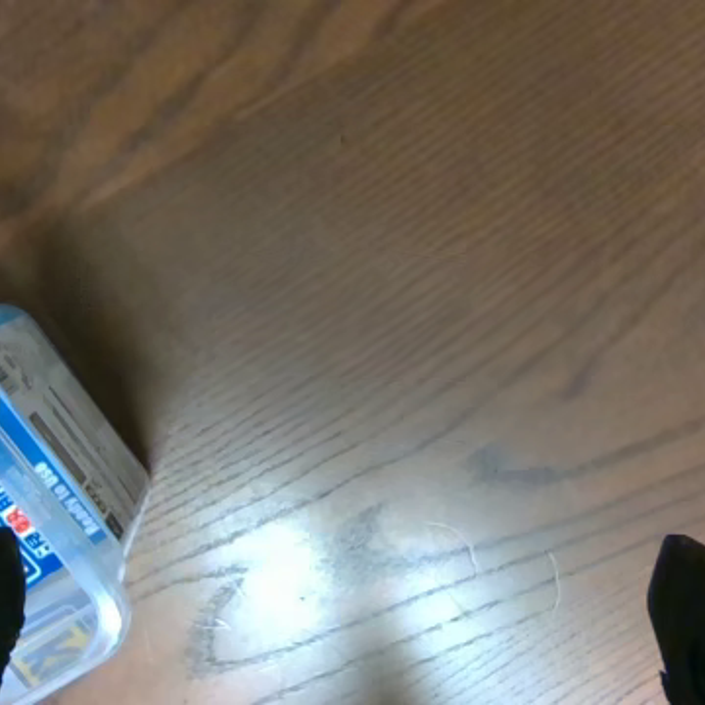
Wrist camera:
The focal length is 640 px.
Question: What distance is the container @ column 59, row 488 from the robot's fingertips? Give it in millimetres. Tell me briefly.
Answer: Close to 153 mm.

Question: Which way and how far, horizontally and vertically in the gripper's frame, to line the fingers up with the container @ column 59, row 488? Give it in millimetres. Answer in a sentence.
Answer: Go 94 mm left and 61 mm down.

